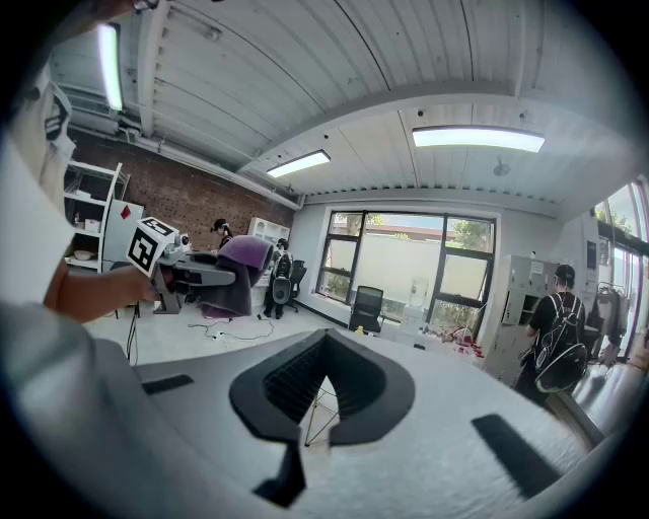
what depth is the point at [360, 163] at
2.22 metres or so.

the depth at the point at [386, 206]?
That's 2.92 metres.

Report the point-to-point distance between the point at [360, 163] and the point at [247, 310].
About 2.62 metres apart.

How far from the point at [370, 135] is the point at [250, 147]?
1.98 metres or so.

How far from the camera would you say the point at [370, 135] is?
The point at [370, 135] sits about 1.56 metres away.

